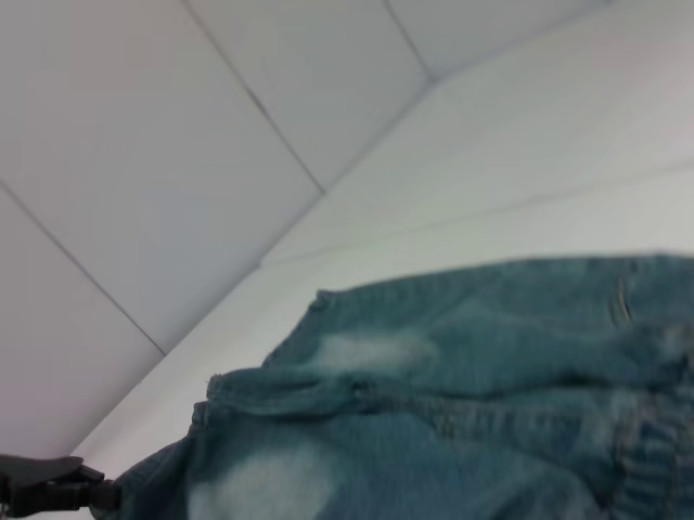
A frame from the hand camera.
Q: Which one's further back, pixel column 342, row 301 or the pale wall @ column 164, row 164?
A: The pale wall @ column 164, row 164
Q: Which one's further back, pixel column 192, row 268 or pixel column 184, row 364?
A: Pixel column 192, row 268
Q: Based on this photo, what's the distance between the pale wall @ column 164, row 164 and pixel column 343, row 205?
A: 28.1 cm
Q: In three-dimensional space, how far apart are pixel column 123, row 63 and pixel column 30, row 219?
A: 26.8 cm
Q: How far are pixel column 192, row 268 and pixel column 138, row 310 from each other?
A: 10.4 cm
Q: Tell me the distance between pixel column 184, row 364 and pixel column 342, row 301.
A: 29.6 cm
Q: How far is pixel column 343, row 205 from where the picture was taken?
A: 103.2 cm
